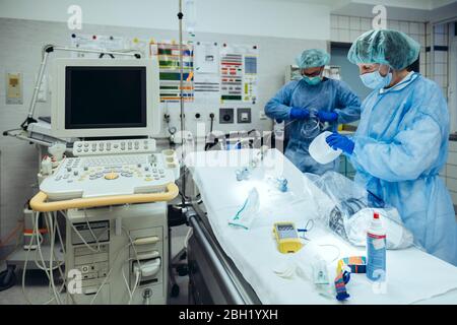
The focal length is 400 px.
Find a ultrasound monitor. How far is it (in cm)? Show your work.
Position in the image: (105, 98)
Edges: (53, 99), (157, 96)
Span in pixels = sqrt((157 - 53)^2 + (99 - 96)^2) = 104 px
Actual span ≈ 44.9 cm
Depth = focal length * actual span / span in pixels = 400 * 44.9 / 104 = 172.7 cm
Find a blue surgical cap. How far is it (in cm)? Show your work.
Position in the image: (385, 49)
Edges: (350, 48), (419, 50)
Span in pixels = sqrt((419 - 350)^2 + (50 - 48)^2) = 69 px
Actual span ≈ 28.4 cm
Depth = focal length * actual span / span in pixels = 400 * 28.4 / 69 = 164.6 cm
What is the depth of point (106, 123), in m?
1.735
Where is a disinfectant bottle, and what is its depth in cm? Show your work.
Position in the image: (376, 250)
Edges: (376, 212), (376, 280)
Span in pixels = 280 - 212 = 68 px
Actual span ≈ 20.0 cm
Depth = focal length * actual span / span in pixels = 400 * 20.0 / 68 = 117.6 cm
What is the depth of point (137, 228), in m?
1.733
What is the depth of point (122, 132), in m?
1.744
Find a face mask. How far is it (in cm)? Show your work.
Position in the image: (376, 79)
Edges: (361, 79), (390, 79)
Span in pixels = 390 - 361 = 29 px
Actual span ≈ 12.6 cm
Depth = focal length * actual span / span in pixels = 400 * 12.6 / 29 = 173.8 cm
